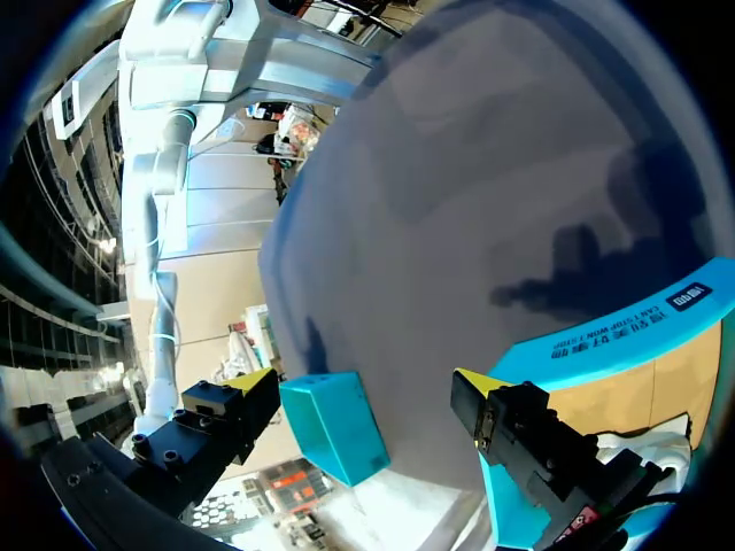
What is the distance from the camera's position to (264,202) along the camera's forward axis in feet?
8.485

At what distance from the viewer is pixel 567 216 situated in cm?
21.3

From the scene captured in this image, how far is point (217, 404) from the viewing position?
62 mm

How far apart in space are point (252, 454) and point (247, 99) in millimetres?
3018

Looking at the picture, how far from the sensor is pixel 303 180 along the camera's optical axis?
0.711m

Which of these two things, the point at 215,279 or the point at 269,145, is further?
the point at 269,145

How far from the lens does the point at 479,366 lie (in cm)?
33.7

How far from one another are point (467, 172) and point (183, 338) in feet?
8.109

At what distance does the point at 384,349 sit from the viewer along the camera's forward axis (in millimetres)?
511

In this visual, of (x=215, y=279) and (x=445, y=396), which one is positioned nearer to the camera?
(x=445, y=396)

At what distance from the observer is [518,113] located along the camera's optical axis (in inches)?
8.90

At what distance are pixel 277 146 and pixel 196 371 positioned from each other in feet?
8.246

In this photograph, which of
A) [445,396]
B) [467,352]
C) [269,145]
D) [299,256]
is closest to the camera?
[467,352]

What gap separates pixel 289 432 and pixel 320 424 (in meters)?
2.018

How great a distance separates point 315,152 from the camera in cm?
63.7

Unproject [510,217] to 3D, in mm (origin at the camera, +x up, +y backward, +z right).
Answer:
(86, -277, 195)

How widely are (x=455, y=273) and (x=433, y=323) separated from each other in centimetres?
9.7

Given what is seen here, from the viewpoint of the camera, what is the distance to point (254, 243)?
2.346 meters

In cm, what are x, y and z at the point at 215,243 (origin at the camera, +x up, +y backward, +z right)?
(37.1, -206.3, -149.0)

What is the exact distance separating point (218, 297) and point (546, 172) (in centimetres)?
247.0

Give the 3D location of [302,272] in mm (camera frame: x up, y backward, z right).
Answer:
(28, -783, -207)

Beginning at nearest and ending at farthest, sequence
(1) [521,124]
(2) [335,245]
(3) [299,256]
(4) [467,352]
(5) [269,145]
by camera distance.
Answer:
(1) [521,124], (4) [467,352], (2) [335,245], (3) [299,256], (5) [269,145]

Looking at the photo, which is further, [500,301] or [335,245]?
[335,245]
